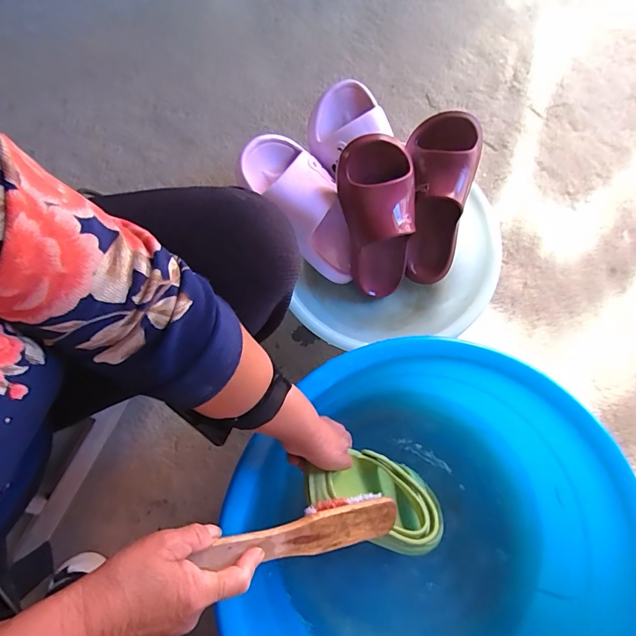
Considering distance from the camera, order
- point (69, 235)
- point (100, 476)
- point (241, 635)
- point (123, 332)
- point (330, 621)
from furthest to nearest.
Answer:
point (100, 476) > point (330, 621) > point (241, 635) > point (123, 332) > point (69, 235)

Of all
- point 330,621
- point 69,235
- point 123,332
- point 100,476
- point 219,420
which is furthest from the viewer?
point 100,476

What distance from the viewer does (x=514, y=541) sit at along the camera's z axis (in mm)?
541

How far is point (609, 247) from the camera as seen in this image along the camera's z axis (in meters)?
0.709

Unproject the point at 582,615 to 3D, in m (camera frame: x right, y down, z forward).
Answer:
(0.304, 0.342, 0.467)

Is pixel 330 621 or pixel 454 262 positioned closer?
pixel 330 621

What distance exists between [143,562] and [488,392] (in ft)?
1.385

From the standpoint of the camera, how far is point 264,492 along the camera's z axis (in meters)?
0.435

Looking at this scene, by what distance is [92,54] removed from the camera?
755 millimetres

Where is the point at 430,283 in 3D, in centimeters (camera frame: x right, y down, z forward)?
(18.0, -5.6, 65.2)

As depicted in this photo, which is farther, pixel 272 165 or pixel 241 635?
pixel 272 165

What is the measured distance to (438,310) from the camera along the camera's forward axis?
0.647 m

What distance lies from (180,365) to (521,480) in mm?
489

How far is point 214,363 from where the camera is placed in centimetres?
28.9

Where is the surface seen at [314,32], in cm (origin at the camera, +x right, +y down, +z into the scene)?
(-0.7, -55.3, 78.8)

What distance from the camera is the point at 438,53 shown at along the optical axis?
78.9cm

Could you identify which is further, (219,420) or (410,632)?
(410,632)

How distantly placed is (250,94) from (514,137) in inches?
19.35

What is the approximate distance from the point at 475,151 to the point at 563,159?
30.9cm

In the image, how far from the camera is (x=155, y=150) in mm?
700

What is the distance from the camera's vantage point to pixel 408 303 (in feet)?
2.188

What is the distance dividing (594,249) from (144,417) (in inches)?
31.13

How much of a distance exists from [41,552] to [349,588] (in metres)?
0.359
